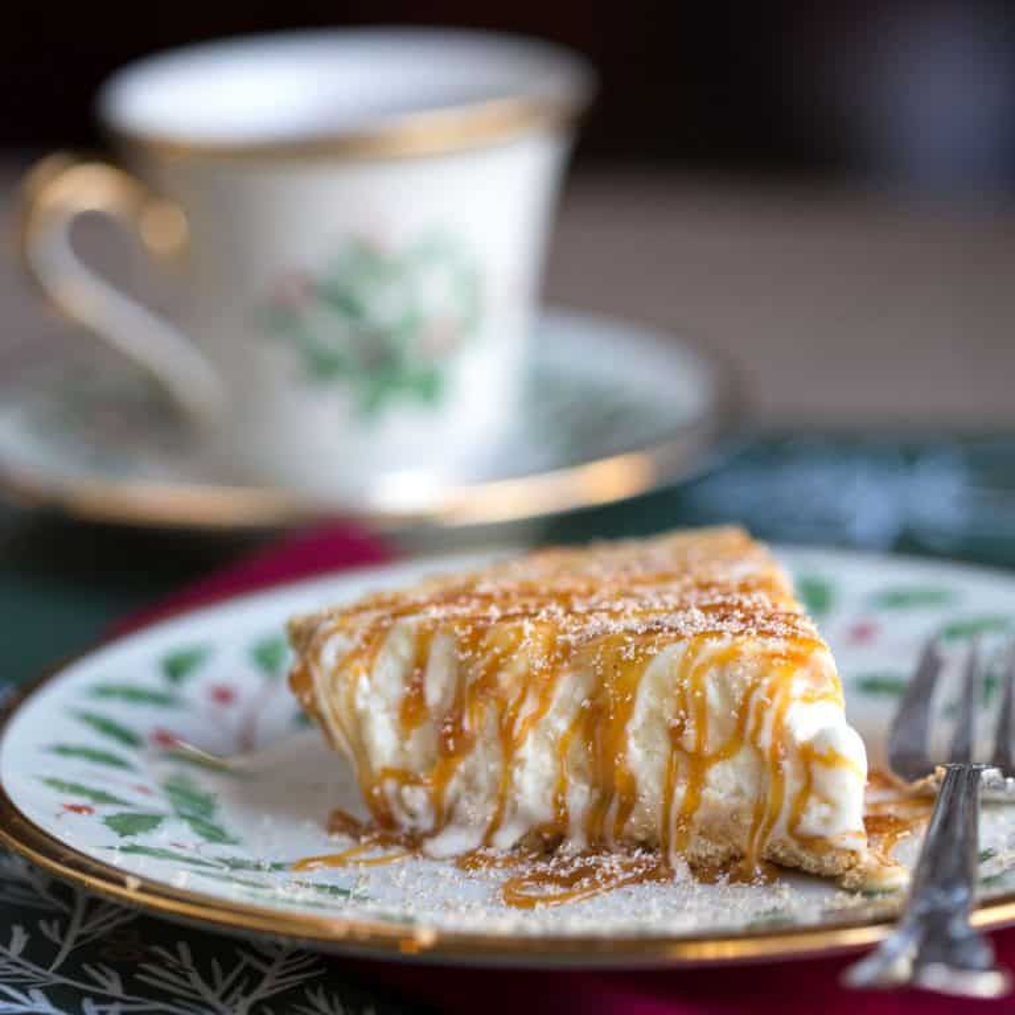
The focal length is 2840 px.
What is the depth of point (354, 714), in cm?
45.5
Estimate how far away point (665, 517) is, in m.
0.642
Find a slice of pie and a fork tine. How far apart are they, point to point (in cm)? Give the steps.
Slice of pie: at (595, 706), depth ≈ 44.0 cm
Fork tine: at (915, 718), depth ≈ 47.9 cm
Gap across the image ≈ 5.5 cm
Depth gap = 47.9 - 44.0 = 3.9 cm
Straight-line distance = √(gap across the image² + depth gap²) = √(5.5² + 3.9²) = 6.7 cm
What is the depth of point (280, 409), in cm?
65.0
